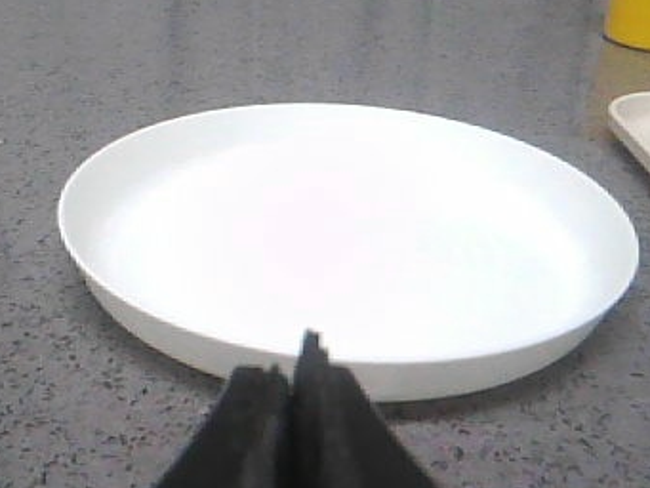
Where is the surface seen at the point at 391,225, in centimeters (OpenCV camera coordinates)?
(2.4, -0.7, 33.5)

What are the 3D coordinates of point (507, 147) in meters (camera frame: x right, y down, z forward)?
(0.071, -0.037, 0.363)

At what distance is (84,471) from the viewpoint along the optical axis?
8.52 inches

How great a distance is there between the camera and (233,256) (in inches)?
12.15

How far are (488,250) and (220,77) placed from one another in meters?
0.224

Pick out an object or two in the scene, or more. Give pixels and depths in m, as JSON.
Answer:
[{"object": "plate", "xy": [349, 231], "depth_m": 0.329}]

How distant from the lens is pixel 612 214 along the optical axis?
1.026 ft

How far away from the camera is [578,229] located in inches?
12.63

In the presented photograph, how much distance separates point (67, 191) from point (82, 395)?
83 millimetres

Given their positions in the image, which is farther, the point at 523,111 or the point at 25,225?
the point at 523,111

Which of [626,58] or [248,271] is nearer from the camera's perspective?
[248,271]

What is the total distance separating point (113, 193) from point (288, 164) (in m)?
0.079

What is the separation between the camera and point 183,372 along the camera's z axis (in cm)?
25.2

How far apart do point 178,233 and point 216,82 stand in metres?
0.181

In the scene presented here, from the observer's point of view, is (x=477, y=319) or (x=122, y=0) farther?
(x=122, y=0)

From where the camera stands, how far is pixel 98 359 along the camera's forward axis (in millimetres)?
255

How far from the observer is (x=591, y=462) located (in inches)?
9.11

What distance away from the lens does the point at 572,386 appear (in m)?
0.259
